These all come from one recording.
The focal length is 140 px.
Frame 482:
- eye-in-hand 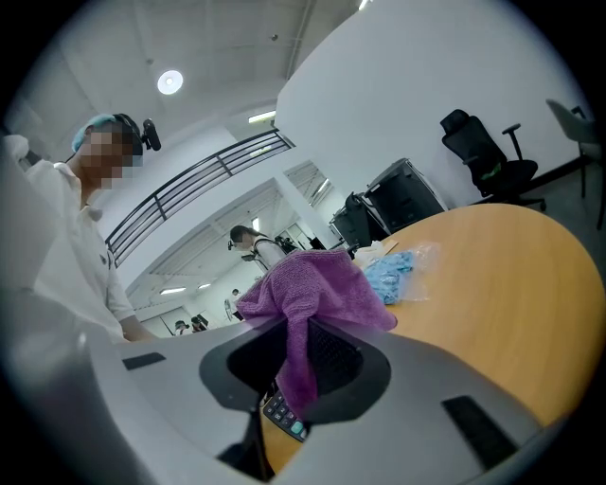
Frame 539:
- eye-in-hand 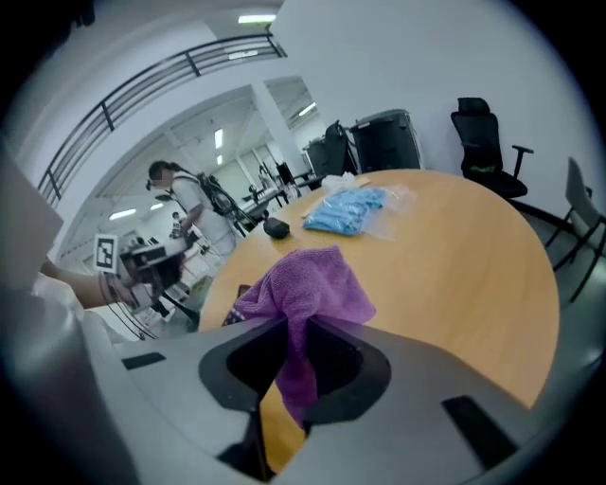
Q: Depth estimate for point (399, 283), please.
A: 0.20 meters
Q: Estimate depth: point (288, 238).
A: 0.48 meters
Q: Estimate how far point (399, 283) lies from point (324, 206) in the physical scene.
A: 0.32 meters
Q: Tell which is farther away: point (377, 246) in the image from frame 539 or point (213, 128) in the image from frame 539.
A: Point (213, 128) in the image from frame 539
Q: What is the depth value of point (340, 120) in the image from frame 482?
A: 1.70 meters
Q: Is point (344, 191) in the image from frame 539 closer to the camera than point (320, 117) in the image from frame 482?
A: Yes
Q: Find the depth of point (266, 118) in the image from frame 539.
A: 1.74 meters
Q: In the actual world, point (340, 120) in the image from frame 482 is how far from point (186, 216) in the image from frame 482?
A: 2.92 meters
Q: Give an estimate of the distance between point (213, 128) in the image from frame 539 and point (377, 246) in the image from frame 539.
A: 3.98 meters
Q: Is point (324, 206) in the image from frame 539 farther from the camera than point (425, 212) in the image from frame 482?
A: No
